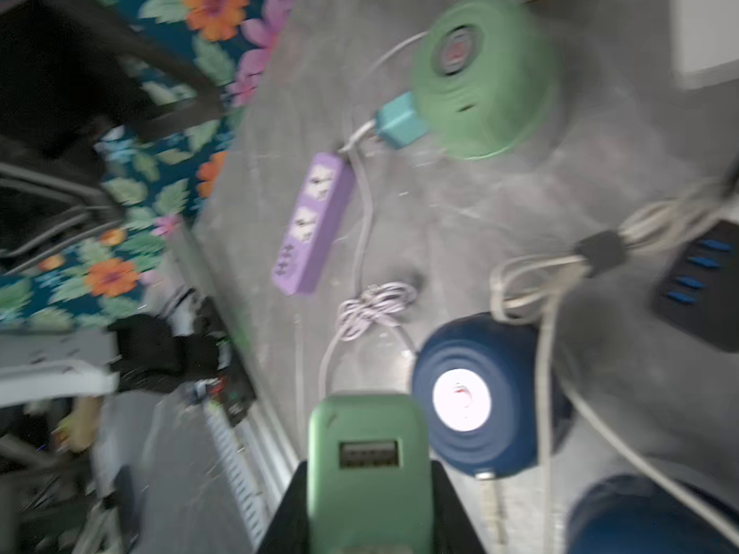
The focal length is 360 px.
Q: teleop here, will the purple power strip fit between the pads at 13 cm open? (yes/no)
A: Yes.
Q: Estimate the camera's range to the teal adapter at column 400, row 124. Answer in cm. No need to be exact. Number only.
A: 34
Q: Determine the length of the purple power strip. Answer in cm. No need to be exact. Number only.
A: 16
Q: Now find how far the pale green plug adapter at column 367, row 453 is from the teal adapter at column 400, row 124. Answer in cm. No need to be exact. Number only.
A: 32
